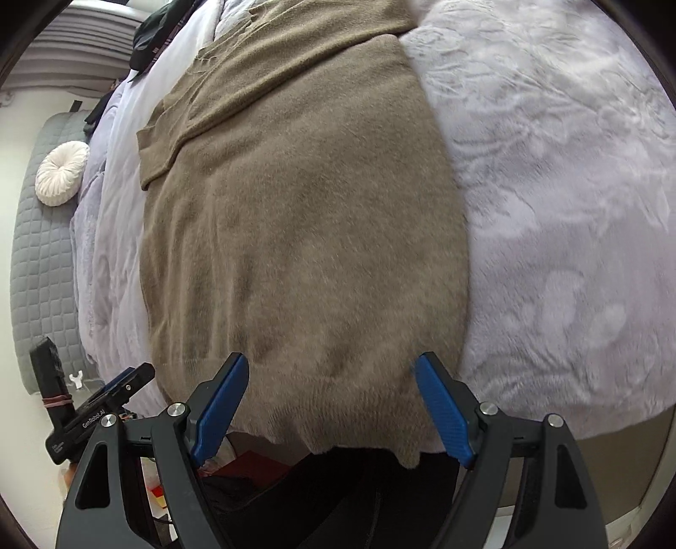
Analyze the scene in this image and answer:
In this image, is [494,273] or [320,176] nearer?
[494,273]

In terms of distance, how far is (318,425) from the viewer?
152 millimetres

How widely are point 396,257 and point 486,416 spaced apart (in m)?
0.097

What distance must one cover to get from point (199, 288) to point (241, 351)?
89 millimetres

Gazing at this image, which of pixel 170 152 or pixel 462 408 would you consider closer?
pixel 462 408

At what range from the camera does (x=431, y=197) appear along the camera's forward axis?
13.1cm

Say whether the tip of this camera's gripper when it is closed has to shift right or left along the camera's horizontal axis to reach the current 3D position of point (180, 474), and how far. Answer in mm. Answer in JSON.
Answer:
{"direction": "left", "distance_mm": 38}

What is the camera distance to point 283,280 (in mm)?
183

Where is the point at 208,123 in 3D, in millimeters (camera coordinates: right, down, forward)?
(-144, -191, 233)

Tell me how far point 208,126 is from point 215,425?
0.997 feet

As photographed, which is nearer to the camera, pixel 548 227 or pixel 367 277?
pixel 548 227

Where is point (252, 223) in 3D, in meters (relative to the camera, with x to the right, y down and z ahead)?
(-0.066, -0.053, 0.204)

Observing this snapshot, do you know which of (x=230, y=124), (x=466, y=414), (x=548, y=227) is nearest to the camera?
(x=466, y=414)

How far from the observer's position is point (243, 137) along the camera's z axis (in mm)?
211

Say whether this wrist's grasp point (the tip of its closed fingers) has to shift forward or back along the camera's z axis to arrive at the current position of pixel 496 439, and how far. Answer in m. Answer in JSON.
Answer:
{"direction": "back", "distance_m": 0.075}

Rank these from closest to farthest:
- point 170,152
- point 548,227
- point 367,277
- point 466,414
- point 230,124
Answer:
point 466,414, point 548,227, point 367,277, point 230,124, point 170,152

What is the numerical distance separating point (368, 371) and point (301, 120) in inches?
7.49

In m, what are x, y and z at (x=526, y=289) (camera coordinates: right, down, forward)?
(0.098, 0.001, 0.105)

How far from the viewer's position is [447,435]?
75 mm

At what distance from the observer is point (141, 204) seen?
1.128 feet

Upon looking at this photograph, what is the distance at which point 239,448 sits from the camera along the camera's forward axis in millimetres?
1245

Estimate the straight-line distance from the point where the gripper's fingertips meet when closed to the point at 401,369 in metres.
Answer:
0.037

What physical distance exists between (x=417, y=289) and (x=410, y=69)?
6.11 inches

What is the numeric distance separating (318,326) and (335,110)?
0.157 metres

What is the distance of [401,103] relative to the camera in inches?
5.28

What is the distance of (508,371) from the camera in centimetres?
11.1

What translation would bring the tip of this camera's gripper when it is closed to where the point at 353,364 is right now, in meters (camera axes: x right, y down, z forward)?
(0.012, 0.008, 0.017)
